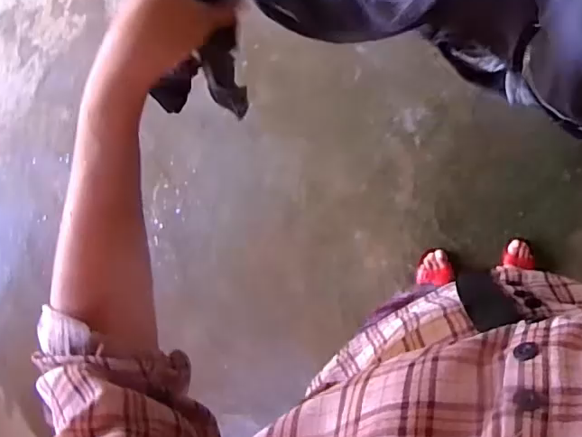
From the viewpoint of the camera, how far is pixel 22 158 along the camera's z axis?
5.624ft

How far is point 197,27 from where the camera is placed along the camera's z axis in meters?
0.380

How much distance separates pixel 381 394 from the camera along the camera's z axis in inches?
10.21

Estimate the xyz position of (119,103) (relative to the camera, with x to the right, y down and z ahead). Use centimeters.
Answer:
(-11.3, -6.5, 34.1)

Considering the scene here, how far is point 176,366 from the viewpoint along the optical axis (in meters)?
0.385

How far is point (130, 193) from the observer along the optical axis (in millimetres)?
375

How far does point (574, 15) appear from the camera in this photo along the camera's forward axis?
0.298 metres

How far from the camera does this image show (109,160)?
349mm

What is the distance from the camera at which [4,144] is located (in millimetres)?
1732

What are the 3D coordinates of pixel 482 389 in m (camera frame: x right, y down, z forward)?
(0.086, 0.087, 0.255)

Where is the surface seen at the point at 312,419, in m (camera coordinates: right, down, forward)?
(0.004, 0.101, 0.269)

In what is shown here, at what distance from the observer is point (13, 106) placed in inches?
67.00
